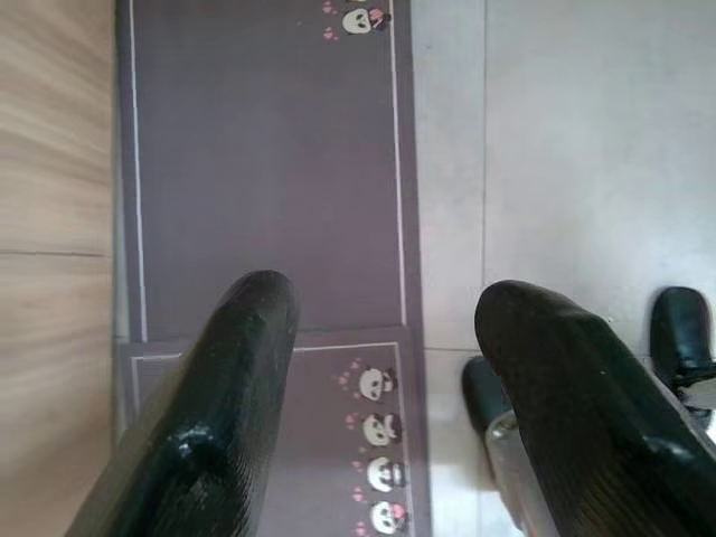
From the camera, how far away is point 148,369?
2.339ft

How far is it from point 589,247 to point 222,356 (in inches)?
25.86

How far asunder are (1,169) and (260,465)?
61.6cm

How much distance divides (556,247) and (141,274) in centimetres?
63.1

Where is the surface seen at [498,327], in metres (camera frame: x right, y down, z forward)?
(0.028, 0.012, 0.093)

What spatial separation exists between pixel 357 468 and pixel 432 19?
665 mm

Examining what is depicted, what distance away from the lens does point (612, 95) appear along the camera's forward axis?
0.626 metres

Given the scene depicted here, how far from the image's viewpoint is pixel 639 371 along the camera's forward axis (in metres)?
0.062

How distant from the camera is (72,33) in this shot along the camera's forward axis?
0.615 metres

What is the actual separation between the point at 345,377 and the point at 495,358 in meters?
0.585

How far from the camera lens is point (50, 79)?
1.911 ft

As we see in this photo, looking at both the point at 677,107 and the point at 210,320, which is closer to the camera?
the point at 210,320

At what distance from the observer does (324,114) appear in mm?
678

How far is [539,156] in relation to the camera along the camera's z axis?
2.094ft

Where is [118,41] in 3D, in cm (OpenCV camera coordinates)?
(-39.1, -36.3, 72.3)

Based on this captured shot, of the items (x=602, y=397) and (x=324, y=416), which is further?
(x=324, y=416)

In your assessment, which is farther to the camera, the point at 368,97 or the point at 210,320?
the point at 368,97

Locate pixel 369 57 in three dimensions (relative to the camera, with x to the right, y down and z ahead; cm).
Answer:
(1.2, -31.2, 66.9)

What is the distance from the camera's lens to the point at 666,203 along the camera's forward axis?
614 millimetres

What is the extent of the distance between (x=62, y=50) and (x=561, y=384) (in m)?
0.745

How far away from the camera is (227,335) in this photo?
6.8cm
